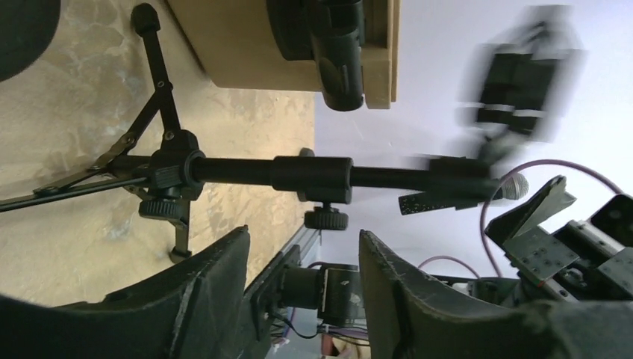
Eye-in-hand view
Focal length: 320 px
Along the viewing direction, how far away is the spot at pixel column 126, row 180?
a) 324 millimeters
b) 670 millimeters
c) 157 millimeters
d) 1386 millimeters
c)
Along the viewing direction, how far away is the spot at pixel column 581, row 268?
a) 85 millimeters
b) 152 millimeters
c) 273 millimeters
c)
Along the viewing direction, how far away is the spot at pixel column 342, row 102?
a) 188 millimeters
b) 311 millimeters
a)
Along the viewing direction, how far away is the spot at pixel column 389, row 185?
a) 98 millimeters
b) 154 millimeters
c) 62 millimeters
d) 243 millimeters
b)
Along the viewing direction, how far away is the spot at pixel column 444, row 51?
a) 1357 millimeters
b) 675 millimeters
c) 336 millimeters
b)
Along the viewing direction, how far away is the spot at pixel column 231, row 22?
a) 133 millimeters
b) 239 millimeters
b)
